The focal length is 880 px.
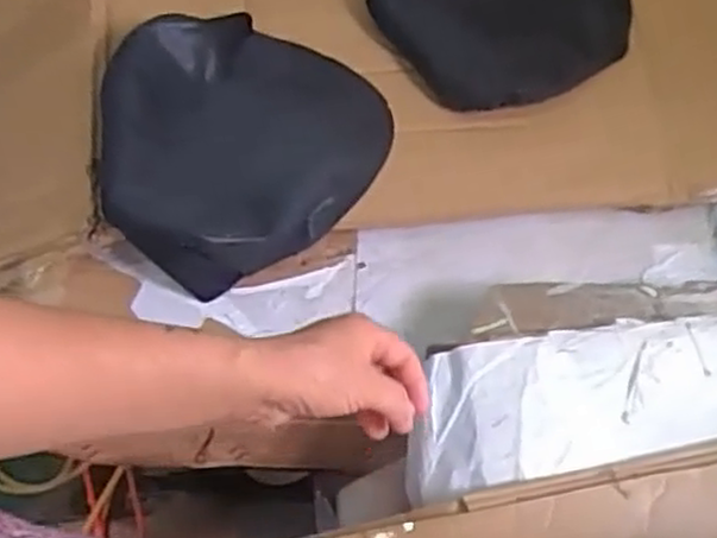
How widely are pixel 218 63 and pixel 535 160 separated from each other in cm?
32.6

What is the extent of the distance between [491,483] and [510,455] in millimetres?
28

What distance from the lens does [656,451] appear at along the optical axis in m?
0.67

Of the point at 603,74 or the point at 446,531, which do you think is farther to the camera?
the point at 603,74

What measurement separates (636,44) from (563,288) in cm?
30.8

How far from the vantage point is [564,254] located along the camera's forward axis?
83.7 cm

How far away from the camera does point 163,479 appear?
1.33 m

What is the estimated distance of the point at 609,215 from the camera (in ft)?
2.81

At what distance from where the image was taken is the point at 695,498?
64.1 cm

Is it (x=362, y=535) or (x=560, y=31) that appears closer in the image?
(x=362, y=535)

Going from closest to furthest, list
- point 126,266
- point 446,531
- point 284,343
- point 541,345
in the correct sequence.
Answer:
point 284,343 < point 446,531 < point 541,345 < point 126,266

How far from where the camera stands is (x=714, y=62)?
91.7cm

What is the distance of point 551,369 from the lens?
0.71m

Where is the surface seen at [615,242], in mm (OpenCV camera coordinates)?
(250, -25, 847)

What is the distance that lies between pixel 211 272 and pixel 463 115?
0.30 metres

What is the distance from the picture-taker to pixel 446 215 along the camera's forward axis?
0.85 meters

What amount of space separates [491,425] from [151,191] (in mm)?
352

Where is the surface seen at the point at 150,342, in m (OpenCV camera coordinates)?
(-0.109, 0.039, 0.462)

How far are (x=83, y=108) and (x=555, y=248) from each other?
525mm

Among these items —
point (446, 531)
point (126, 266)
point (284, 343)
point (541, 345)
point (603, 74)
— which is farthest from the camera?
point (603, 74)

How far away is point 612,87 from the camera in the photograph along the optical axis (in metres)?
0.89

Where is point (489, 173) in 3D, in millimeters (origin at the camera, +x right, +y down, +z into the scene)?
(128, -93, 861)

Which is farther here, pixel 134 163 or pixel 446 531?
pixel 134 163
